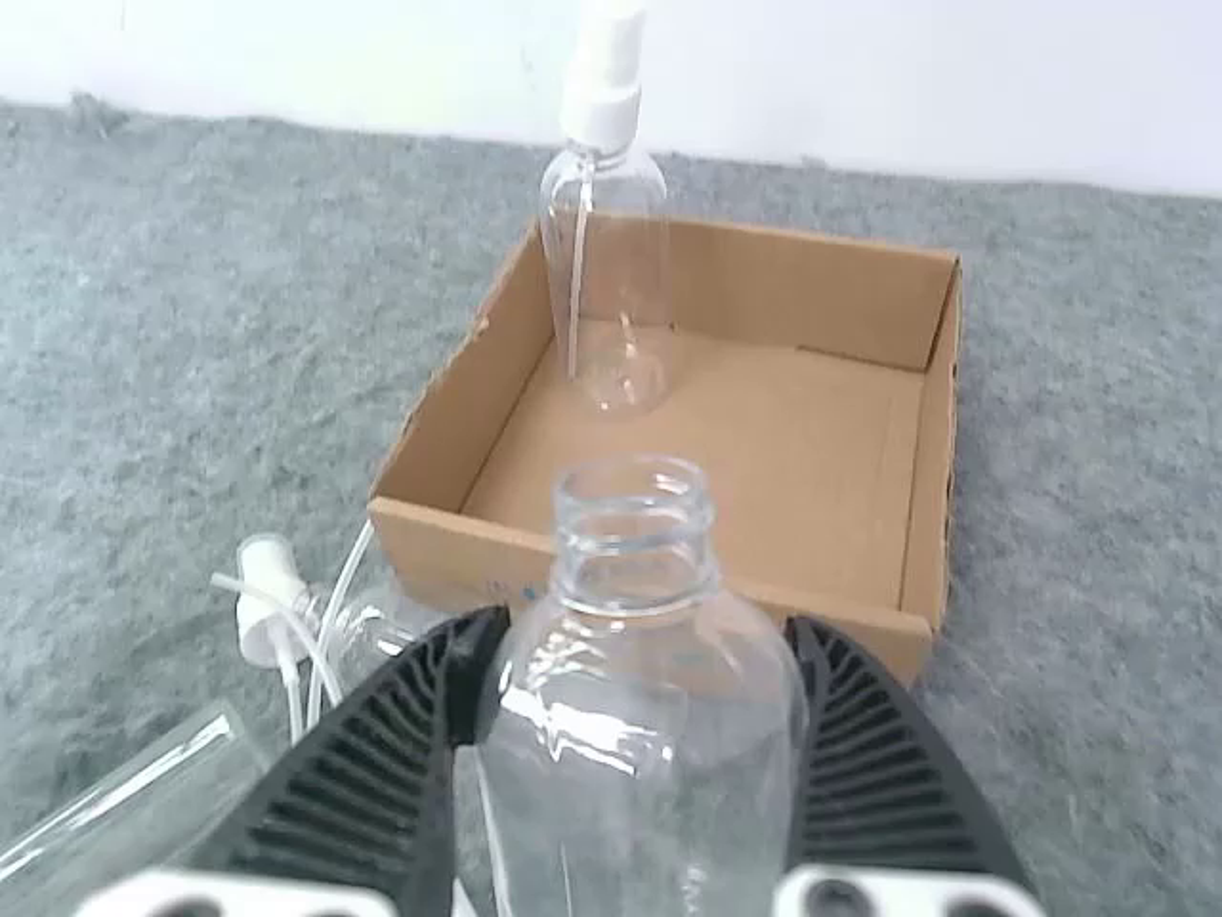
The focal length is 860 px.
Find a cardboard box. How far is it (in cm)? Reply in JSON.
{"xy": [812, 400], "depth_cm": 33.7}
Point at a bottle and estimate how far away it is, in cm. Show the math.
Location: (642, 702)
Opposite edges: (485, 685), (800, 685)
Span in pixels = 800 − 485 = 315 px
Physical span ≈ 4.1 cm
Distance from the camera = focal length × physical span ÷ span in pixels = 860 × 4.1 ÷ 315 = 11.2 cm
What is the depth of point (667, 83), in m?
0.433
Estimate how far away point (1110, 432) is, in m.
0.328
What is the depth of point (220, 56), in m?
0.470
